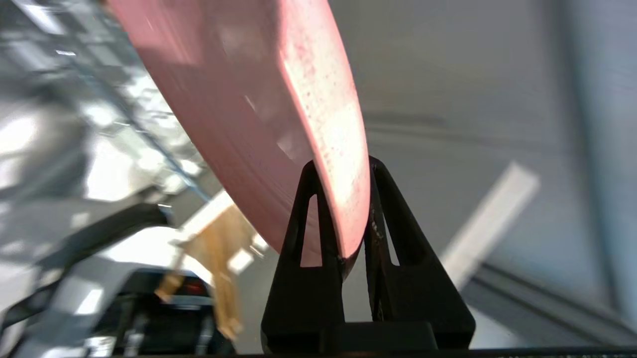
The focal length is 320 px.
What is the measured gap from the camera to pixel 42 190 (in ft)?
2.356

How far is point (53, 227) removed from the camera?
0.743 meters

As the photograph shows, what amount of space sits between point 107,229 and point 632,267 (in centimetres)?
96.7

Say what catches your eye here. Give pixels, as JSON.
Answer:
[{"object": "pink plate", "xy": [278, 109]}]

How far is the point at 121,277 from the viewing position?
23.80 inches

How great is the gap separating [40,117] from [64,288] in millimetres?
372

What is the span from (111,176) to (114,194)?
0.148 feet

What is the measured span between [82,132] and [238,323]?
2.174ft

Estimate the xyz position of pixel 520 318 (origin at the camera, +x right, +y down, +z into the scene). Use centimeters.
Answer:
(38.6, 25.9, 60.6)

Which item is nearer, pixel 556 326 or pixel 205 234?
pixel 205 234

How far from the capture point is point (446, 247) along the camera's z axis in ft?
0.915

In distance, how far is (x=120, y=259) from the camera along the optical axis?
59.9 cm

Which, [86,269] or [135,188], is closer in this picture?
[86,269]

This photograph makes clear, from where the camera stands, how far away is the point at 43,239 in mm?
739

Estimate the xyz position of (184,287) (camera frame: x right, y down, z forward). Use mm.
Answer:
(-290, 232, 706)

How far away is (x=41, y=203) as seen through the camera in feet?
2.373

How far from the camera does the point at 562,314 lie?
527 millimetres

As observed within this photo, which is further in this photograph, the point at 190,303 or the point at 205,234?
the point at 190,303
